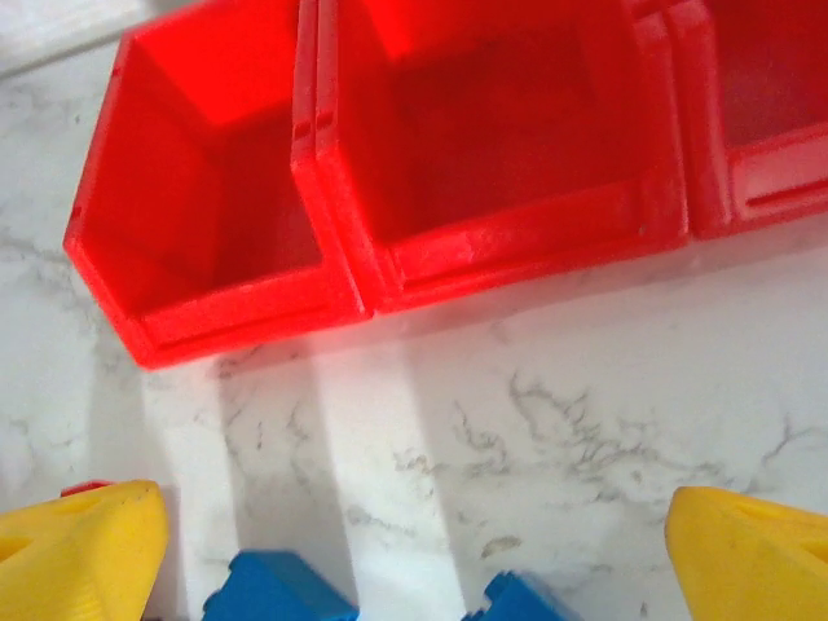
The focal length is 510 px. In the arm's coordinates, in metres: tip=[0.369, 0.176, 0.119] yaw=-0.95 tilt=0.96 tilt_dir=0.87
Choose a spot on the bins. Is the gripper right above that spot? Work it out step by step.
Bins: pixel (505, 144)
Going straight down, the gripper lands at: (518, 545)
Gap right in the picture: about 0.012 m (measured parallel to the ground, though from here the point appears left of the landing spot)
Gap up in the picture: about 0.182 m
Picture right, in the arm's axes = (cos(yaw), sin(yaw)) = (cos(-0.95), sin(-0.95)) = (0.582, -0.813)
Picture up, in the arm's axes = (-sin(yaw), cos(yaw)) = (0.813, 0.582)
Move = gap right * picture right + gap up * picture up = 0.012 * (0.582, -0.813) + 0.182 * (0.813, 0.582) = (0.155, 0.096) m
Target = tip + move = (0.369, 0.176) + (0.155, 0.096) = (0.524, 0.272) m
Distance to move = sqrt(0.155^2 + 0.096^2) = 0.182 m
Lined up (within 0.02 m)? 0.182 >= 0.02, so no
